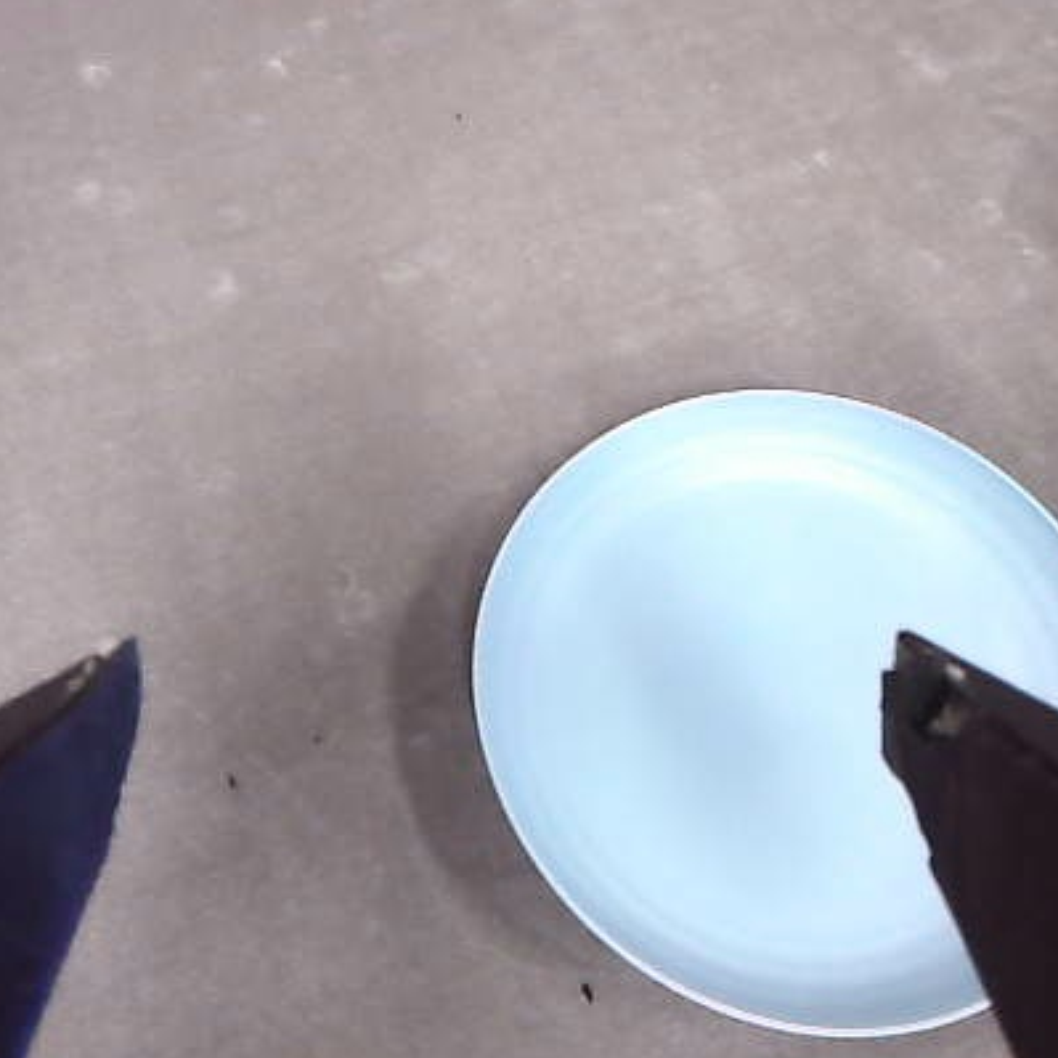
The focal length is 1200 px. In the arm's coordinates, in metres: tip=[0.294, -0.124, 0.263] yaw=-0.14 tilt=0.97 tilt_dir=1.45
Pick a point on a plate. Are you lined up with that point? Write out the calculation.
Plate: at (804, 706)
Spot straight below the gripper: (544, 1047)
Error right in the picture ≈ 0.084 m
Error up in the picture ≈ 0.096 m
Picture right, in the arm's axes = (cos(yaw), sin(yaw)) = (cos(-0.14), sin(-0.14)) = (0.990, -0.140)
Picture up, in the arm's axes = (-sin(yaw), cos(yaw)) = (0.140, 0.990)
Move = error right × picture right + error up × picture up = 0.084 × (0.990, -0.140) + 0.096 × (0.140, 0.990) = (0.097, 0.083) m
Target = tip + move = (0.294, -0.124) + (0.097, 0.083) = (0.391, -0.041) m
Length of the move = √(0.097² + 0.083²) = 0.128 m
Lined up (within 0.02 m)? 0.128 ≥ 0.02, so no
